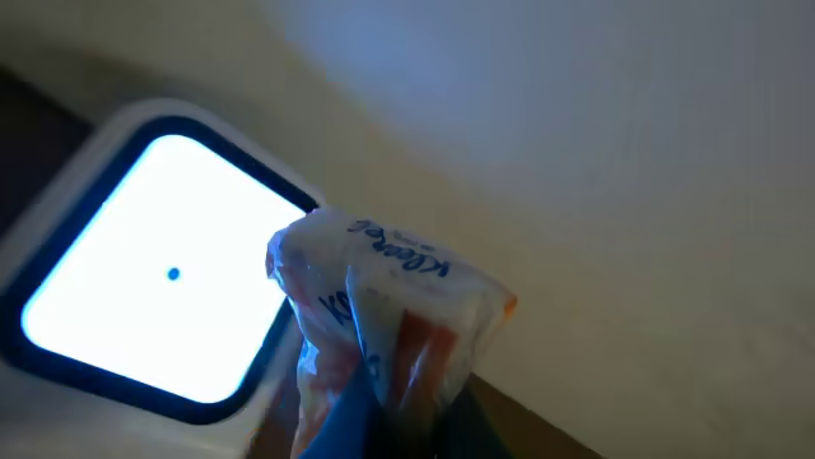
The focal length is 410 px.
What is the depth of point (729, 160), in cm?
17.4
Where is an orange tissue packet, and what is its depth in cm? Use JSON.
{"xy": [381, 313], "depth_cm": 7.6}
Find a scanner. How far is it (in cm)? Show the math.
Position in the image: (140, 276)
Endpoints: (116, 399), (205, 111)
Span in pixels = √((205 - 116)² + (399 - 111)²) = 301 px
Actual span ≈ 9.8 cm
Distance = focal length · actual span / span in pixels = 410 · 9.8 / 301 = 13.3 cm
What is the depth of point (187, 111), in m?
0.146
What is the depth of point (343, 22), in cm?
16.2
